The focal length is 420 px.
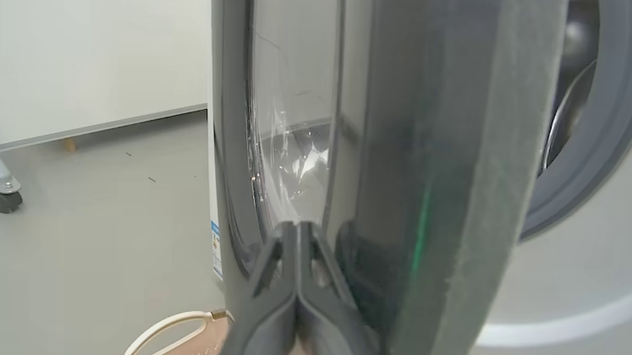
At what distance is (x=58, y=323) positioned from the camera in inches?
24.82

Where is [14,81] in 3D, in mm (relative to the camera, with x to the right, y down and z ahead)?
(-663, -214, 875)

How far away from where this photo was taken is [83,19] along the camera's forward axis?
946 mm

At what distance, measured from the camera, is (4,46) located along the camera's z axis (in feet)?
2.774

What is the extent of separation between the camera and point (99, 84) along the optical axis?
100.4 centimetres

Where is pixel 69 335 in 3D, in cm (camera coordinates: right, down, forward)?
(-40.2, 25.4, 61.3)

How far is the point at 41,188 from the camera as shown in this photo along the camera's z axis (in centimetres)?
99.3

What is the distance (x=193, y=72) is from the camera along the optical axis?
3.855 ft

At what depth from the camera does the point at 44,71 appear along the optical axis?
0.913 metres

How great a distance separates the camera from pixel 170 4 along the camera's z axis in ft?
3.547

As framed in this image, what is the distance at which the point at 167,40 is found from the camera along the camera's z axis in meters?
1.100

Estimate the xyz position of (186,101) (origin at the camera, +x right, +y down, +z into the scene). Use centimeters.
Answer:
(-37.3, -21.7, 118.2)

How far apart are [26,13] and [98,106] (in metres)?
0.242
